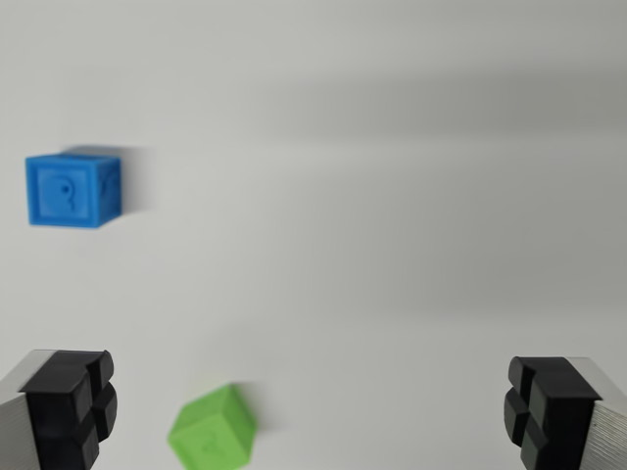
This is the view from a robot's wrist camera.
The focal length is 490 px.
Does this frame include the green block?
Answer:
Yep
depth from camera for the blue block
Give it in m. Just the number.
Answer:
0.388
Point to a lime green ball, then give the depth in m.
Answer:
Not in the image
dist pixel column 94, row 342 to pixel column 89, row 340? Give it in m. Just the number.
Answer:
0.005
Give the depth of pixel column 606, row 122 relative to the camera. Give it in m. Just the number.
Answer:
0.427
